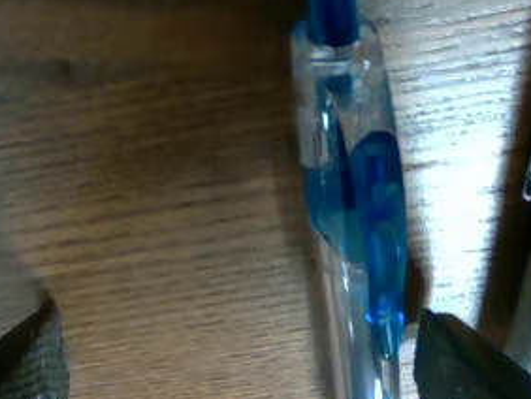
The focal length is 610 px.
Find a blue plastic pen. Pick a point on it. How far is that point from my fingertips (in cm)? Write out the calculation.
Where the fingertips would meet: at (243, 340), depth ~ 9.5 cm
Blue plastic pen: at (345, 102), depth ~ 6.8 cm
Forward = object depth - fingertip depth = 6.8 - 9.5 = -2.7 cm
Right of the fingertips ~ 1.1 cm
Down from the fingertips ~ -3.6 cm
Total distance = sqrt(forward**2 + right**2 + down**2) = sqrt((-2.7)**2 + 1.1**2 + (-3.6)**2) = 4.6 cm
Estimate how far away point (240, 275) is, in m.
0.093
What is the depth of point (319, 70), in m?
0.069
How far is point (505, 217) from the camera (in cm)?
9.1
